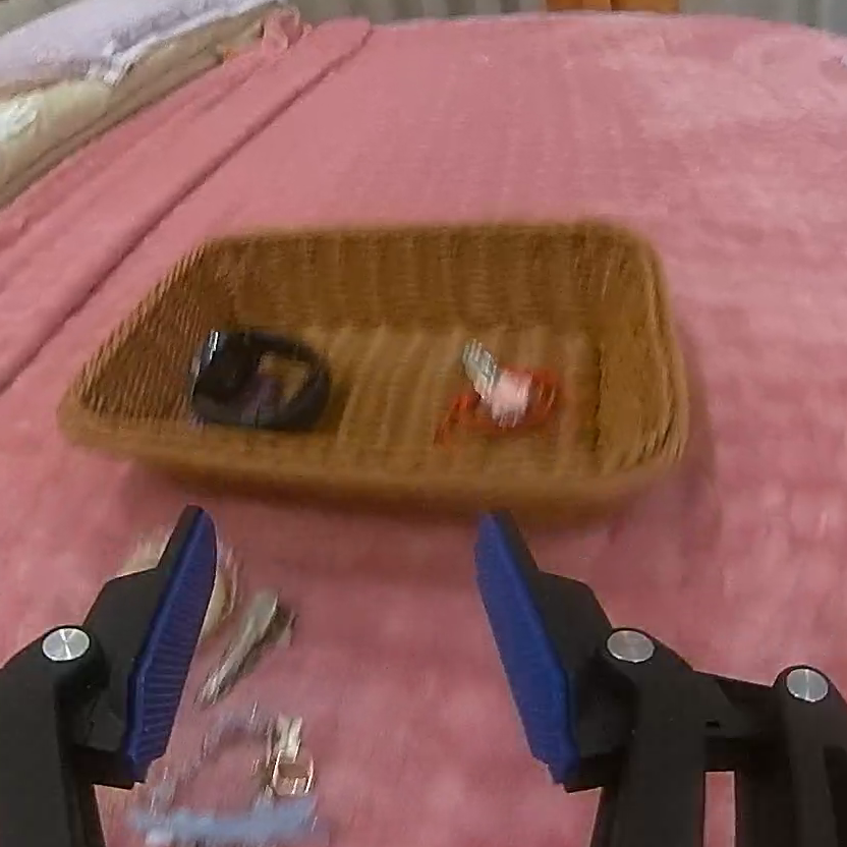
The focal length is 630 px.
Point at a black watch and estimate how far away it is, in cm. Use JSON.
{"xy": [263, 370], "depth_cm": 33.2}
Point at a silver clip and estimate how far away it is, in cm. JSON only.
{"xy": [250, 644], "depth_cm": 23.6}
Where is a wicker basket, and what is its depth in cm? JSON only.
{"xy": [647, 324], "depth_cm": 25.6}
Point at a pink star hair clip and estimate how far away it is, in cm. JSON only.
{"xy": [500, 392], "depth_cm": 28.9}
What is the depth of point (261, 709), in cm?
21.7
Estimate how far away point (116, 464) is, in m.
0.342
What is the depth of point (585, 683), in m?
0.074
